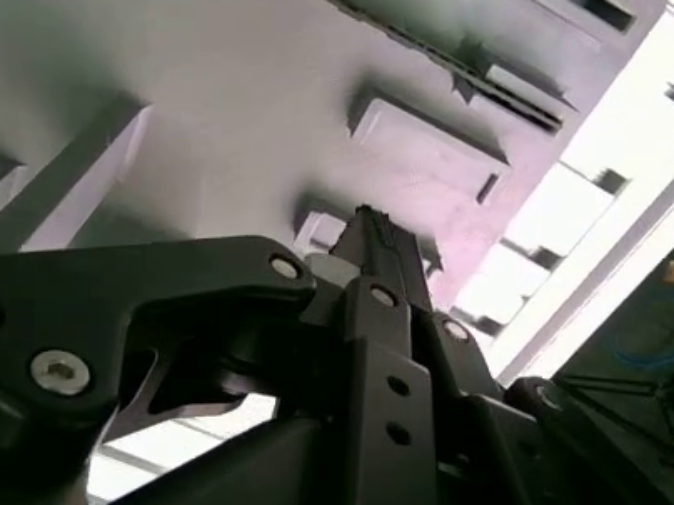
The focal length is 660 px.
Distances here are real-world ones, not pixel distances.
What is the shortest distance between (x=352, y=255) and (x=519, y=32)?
12.1cm

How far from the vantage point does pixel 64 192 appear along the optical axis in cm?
17.1

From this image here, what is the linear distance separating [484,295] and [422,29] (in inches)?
4.56

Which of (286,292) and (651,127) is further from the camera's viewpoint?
(651,127)

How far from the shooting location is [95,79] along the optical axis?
23.4cm

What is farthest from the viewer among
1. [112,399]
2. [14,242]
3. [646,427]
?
[646,427]

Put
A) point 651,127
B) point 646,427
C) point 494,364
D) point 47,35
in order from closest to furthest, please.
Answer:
point 47,35 < point 651,127 < point 494,364 < point 646,427

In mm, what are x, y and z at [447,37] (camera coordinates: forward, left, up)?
(228, -37, 72)

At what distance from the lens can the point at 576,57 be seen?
23.1cm

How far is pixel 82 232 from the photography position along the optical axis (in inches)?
10.30

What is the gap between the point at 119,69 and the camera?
0.762 ft

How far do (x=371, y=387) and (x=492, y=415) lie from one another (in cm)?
2.1

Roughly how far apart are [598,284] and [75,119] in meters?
0.220

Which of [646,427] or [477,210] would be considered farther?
[646,427]

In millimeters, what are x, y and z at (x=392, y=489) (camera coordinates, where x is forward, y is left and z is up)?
(75, -7, -28)

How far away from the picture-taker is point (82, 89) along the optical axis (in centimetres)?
23.6

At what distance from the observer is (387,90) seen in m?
0.236

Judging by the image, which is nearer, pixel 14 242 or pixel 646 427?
pixel 14 242

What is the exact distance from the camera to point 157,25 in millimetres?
226

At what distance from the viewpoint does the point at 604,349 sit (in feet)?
4.390

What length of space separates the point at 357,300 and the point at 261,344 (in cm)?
1.9

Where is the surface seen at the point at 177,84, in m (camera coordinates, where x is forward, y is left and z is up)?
(0.235, 0.056, 0.059)

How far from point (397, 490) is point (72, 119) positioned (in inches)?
8.24
